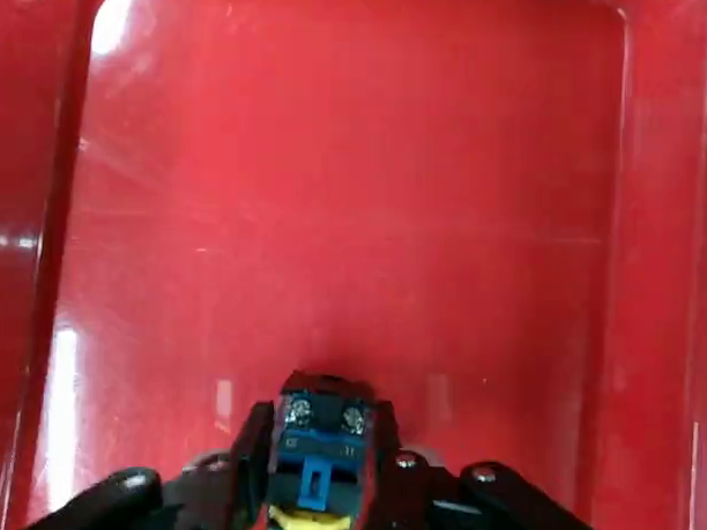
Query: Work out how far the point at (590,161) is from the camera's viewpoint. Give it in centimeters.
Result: Close to 17.0 cm.
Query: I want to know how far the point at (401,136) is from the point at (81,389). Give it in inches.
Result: Close to 6.0 in.
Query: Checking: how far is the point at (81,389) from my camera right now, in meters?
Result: Maybe 0.164 m.
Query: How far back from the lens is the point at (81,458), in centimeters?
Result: I'd say 16.2 cm.
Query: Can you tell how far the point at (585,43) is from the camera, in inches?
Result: Maybe 6.8 in.
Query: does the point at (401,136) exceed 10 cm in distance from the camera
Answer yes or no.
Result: yes
